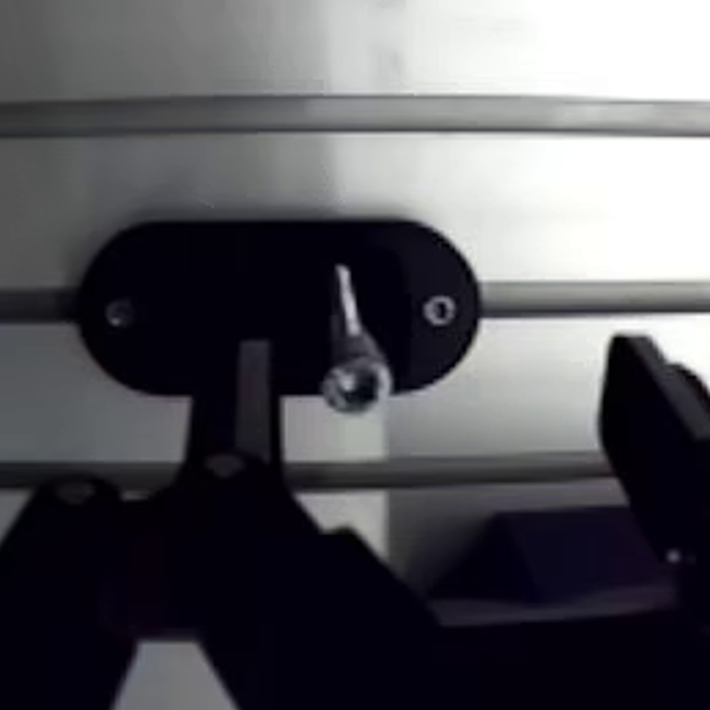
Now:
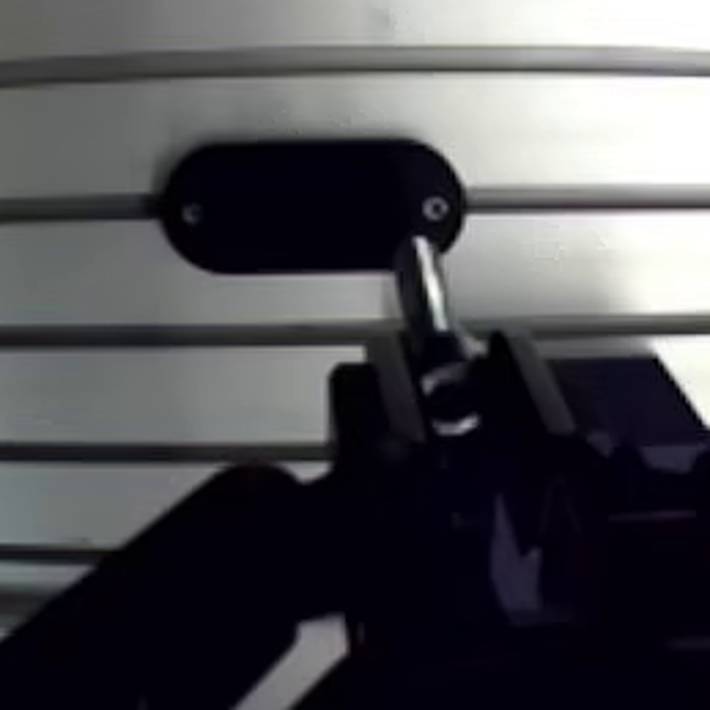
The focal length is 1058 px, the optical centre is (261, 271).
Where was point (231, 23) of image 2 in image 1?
[193, 62]
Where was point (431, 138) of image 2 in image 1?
[440, 218]
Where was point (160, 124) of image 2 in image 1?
[88, 195]
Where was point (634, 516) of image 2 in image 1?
on the gripper
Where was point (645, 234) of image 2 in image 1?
[709, 342]
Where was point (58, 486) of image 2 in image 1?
out of view
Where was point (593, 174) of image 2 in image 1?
[653, 264]
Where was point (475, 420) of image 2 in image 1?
moved
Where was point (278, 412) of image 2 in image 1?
hidden
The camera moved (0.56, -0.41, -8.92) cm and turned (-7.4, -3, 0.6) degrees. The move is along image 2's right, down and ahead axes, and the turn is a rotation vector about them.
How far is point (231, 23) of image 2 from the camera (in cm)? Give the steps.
In image 1: (193, 62)
Lens distortion: small
With the camera's turn undone = (193, 62) rotated by (7.4, 3, -0.6) degrees = (244, -83)
Disparity in y = -83 - 23 = -106 px
Pixels from centre = -83 - 271 = -354 px
Depth = (focal length * move down - pixels from centre * move ahead) / disparity = (1058 * (-0.41) - (-354) * (-8.92)) / (-106) = (-433.78 - 3157.68) / (-106) = -3591.46 / (-106) = 33.9 cm
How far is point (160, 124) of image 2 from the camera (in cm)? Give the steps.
In image 1: (88, 195)
Lens distortion: small
With the camera's turn undone = (88, 195) rotated by (7.4, 3, -0.6) degrees = (140, 58)
Disparity in y = 58 - 124 = -66 px
Pixels from centre = 58 - 271 = -213 px
Depth = (focal length * move down - pixels from centre * move ahead) / disparity = (1058 * (-0.41) - (-213) * (-8.92)) / (-66) = (-433.78 - 1899.96) / (-66) = -2333.74 / (-66) = 35.4 cm
